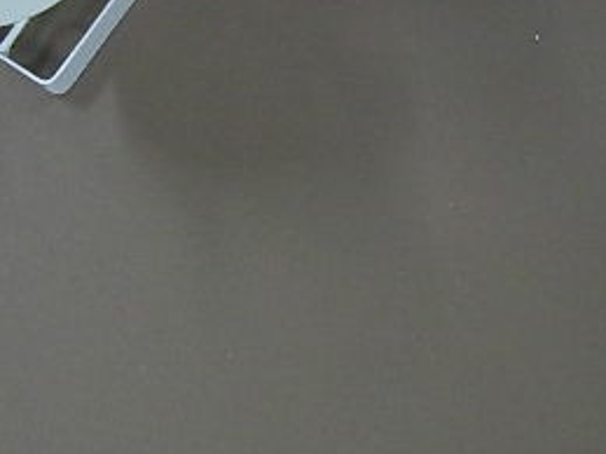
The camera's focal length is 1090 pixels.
| pixel (x=284, y=197) to pixel (x=534, y=291) straight line (cm) | 10.1 |
| pixel (x=36, y=115) to pixel (x=253, y=176) dist (cm) | 9.1 |
| Euclidean pixel (x=431, y=410)–pixel (x=340, y=424) (cm) | 3.4 |
